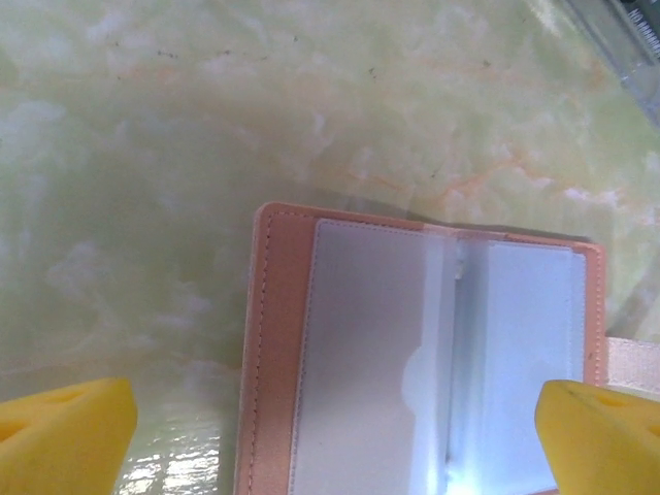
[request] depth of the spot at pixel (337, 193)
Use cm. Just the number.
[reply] 13.8
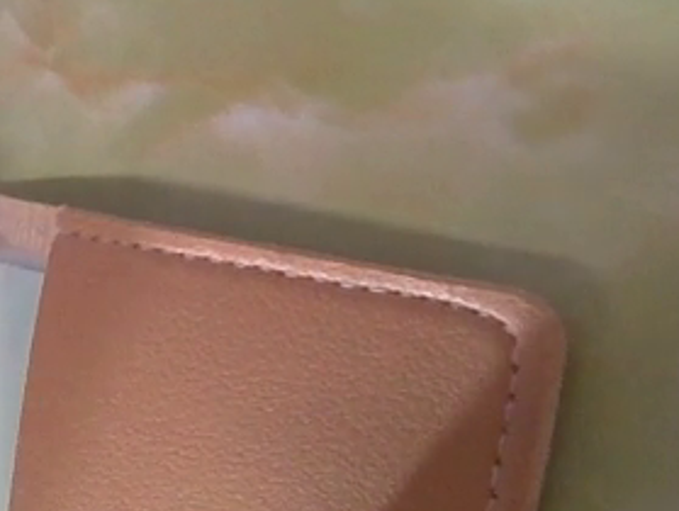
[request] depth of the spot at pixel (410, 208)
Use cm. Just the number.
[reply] 9.4
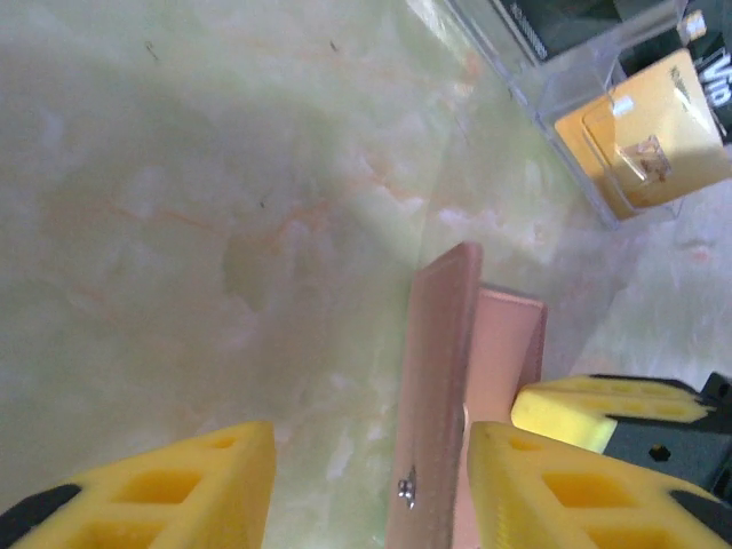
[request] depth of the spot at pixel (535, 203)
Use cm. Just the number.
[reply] 20.5
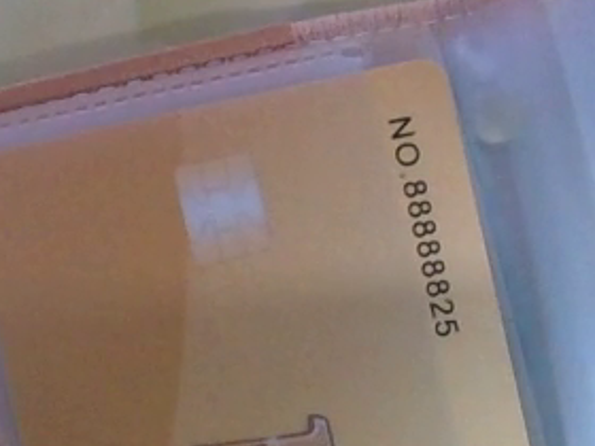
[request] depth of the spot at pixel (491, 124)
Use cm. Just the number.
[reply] 9.9
